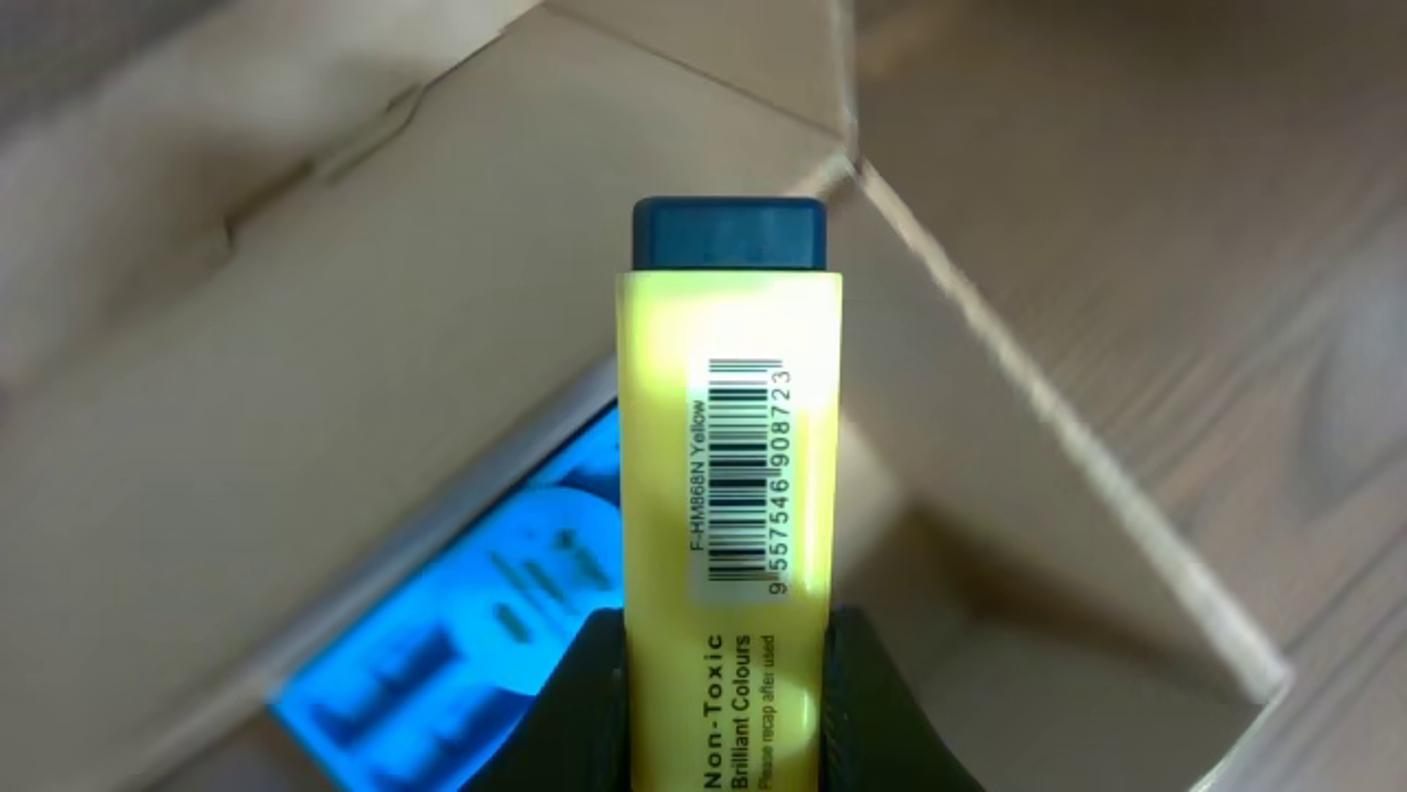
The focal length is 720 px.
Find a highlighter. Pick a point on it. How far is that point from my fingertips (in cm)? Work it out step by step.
Where the fingertips would meet: at (702, 650), depth ≈ 9.5 cm
Highlighter: at (730, 289), depth ≈ 7.8 cm
Ahead = object depth - fingertip depth = 7.8 - 9.5 = -1.7 cm
Right of the fingertips ≈ 0.3 cm
Down from the fingertips ≈ -4.6 cm
Total distance = √(ahead² + right² + down²) = √((-1.7)² + 0.3² + (-4.6)²) = 4.9 cm
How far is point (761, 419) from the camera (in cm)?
8.1
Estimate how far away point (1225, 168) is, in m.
0.266
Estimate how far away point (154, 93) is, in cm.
17.3
